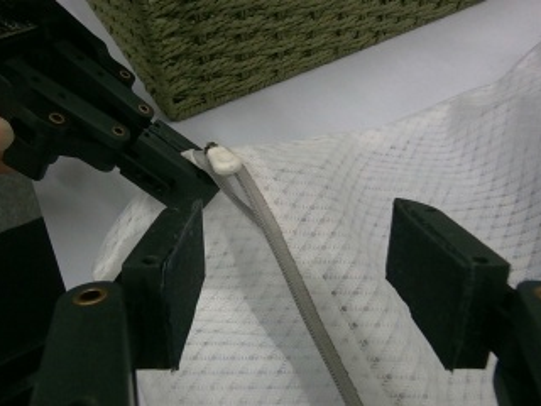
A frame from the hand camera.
the spot at pixel column 156, row 254 depth (from camera) = 72 millimeters
the spot at pixel column 303, row 24 depth value = 253 millimeters
the spot at pixel column 12, row 356 z distance from camera = 219 millimeters
farther from viewpoint the spot at pixel column 516, row 305 vs the spot at pixel column 514, row 180 = the spot at pixel column 514, row 180
camera-to-spot at pixel column 293, row 327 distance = 167 millimeters
sensor-to-spot at pixel column 158, row 27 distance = 203 millimeters
